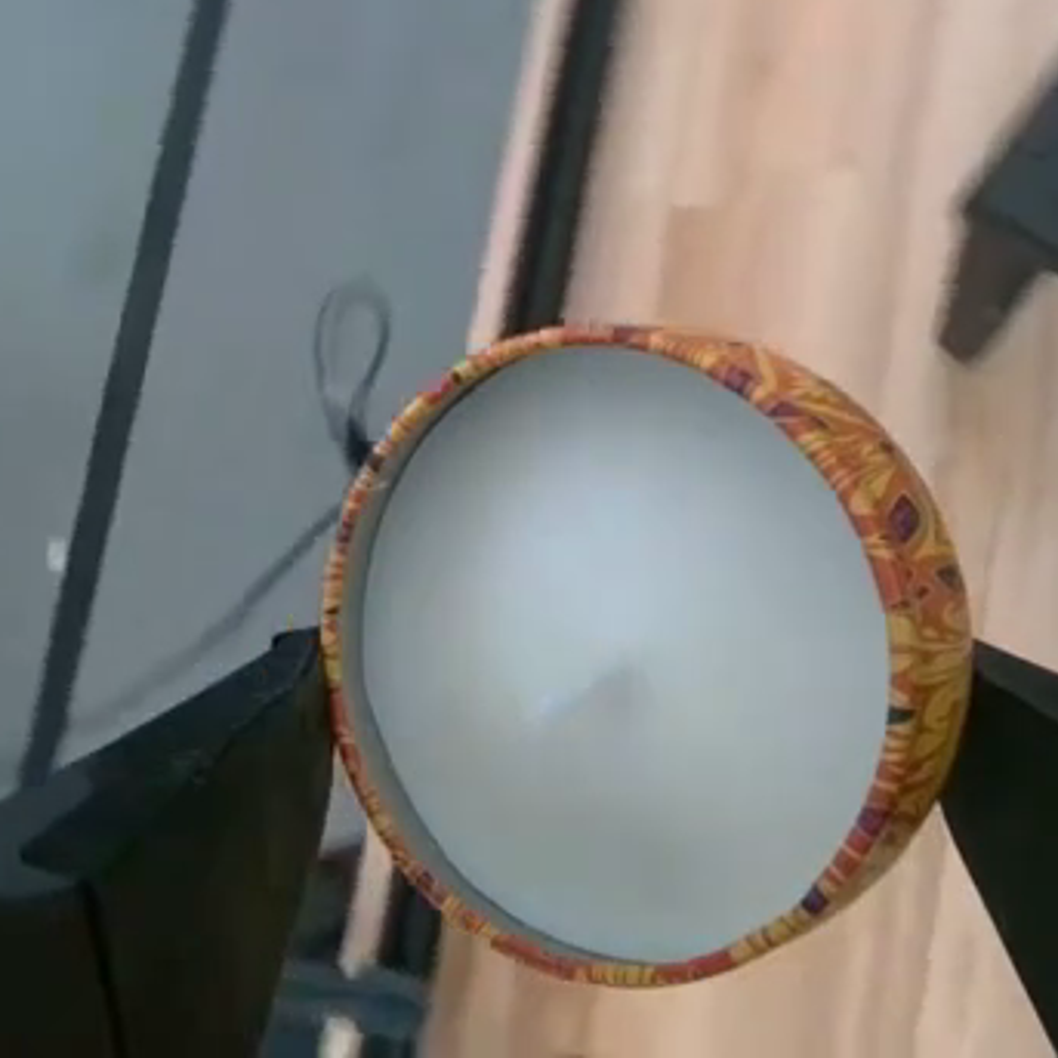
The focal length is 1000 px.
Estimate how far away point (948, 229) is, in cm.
37.7
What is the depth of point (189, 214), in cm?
160.3
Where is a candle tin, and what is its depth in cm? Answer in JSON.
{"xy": [640, 683], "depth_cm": 9.7}
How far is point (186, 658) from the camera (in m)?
1.486
